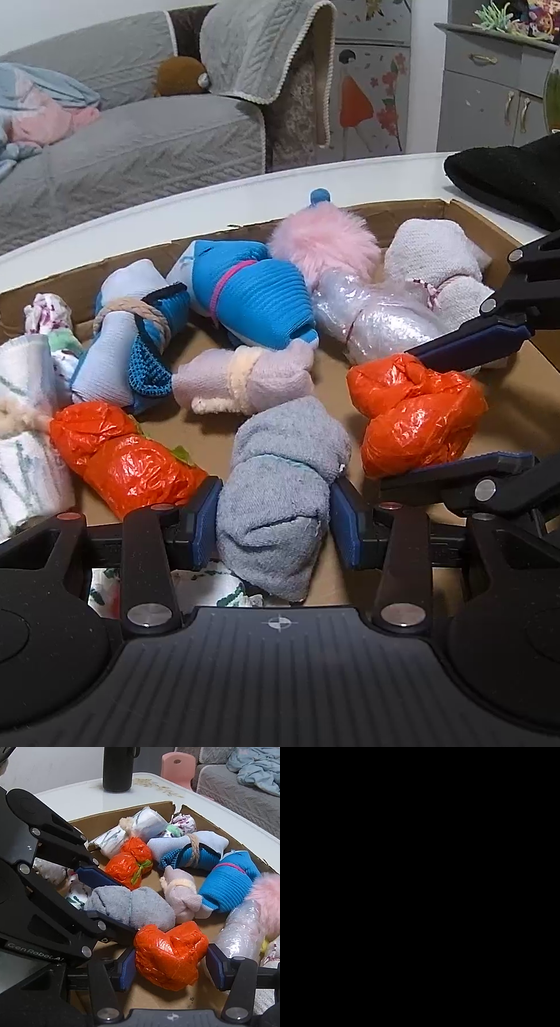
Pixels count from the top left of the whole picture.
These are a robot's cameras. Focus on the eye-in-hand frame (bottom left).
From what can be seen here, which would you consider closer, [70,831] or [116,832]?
[70,831]

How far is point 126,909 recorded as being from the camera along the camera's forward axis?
0.173m

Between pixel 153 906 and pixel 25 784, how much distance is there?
4.384 feet

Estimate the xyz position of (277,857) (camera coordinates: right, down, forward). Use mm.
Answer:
(233, -54, 320)

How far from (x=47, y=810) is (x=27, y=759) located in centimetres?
124.0

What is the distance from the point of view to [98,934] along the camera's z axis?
135mm

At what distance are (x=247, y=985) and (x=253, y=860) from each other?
0.200 metres

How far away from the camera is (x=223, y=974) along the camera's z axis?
3.59 inches

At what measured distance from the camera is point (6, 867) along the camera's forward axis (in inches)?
4.07

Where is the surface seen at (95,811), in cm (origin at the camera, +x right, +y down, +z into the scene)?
(-8.7, -14.1, 38.8)

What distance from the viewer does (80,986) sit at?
0.292 feet

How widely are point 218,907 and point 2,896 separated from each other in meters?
0.169

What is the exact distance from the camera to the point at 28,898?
11.5cm

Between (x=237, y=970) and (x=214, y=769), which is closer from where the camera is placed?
(x=237, y=970)

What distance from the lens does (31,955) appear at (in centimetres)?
9.8

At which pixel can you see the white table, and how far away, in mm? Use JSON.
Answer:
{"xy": [62, 791], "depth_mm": 470}

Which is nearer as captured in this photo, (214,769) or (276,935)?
(276,935)

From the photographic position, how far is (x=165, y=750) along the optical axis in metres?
1.847

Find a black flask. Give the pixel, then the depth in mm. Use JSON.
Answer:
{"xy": [120, 747], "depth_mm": 387}
